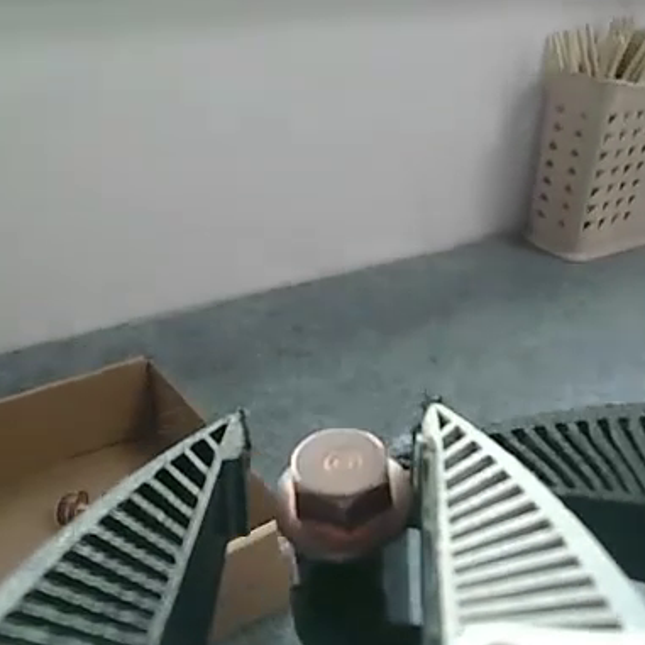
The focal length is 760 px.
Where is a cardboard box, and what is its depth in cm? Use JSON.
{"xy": [4, 474], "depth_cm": 40.3}
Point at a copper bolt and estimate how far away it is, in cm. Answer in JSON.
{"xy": [342, 488], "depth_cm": 11.2}
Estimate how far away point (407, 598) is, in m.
0.12
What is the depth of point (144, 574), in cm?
9.3
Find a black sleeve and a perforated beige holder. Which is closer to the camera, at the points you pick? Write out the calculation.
Black sleeve: pixel (352, 601), depth ≈ 11.6 cm
Perforated beige holder: pixel (623, 144), depth ≈ 62.4 cm
Comparison: 11.6 < 62.4
Answer: black sleeve
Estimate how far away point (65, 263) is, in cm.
51.5
